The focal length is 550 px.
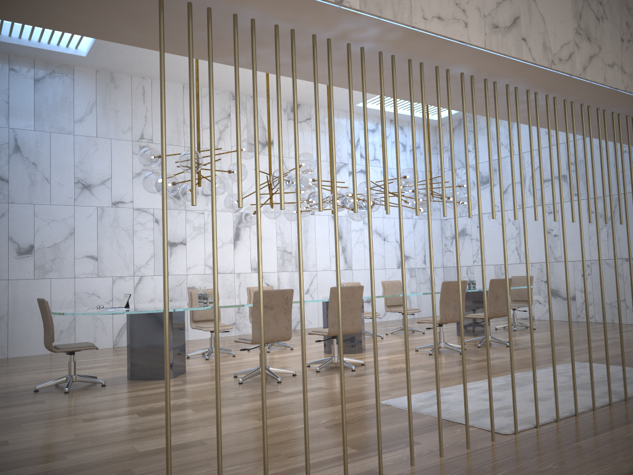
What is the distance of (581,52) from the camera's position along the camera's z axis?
405 centimetres

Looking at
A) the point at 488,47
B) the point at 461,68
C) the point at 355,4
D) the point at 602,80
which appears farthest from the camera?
the point at 602,80

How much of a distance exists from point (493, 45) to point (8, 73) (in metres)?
8.54

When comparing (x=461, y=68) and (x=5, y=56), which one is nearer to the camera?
(x=461, y=68)

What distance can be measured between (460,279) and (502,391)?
77.0 inches

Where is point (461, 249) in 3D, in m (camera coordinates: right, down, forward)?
(3.68, 0.31, 13.91)

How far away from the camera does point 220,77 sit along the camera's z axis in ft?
34.4

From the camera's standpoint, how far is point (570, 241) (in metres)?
11.5

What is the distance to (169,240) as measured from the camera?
10389 millimetres

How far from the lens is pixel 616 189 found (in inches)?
421

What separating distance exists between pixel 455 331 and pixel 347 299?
456cm

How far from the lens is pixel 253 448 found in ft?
11.9

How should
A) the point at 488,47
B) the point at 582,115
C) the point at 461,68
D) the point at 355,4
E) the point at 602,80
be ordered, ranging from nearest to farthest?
the point at 355,4 → the point at 488,47 → the point at 461,68 → the point at 602,80 → the point at 582,115

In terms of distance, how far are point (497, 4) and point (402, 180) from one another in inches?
188

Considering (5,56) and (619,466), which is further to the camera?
(5,56)

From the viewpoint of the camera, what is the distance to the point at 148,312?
561cm

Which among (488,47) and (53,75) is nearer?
(488,47)

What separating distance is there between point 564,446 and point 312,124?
9952mm

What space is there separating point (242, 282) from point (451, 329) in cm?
424

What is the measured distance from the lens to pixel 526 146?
12.3 metres

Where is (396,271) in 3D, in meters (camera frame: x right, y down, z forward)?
(1.97, 0.83, 13.50)

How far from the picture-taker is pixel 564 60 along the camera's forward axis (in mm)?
3916

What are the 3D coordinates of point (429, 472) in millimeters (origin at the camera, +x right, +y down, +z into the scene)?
(635, 1313, 3069)
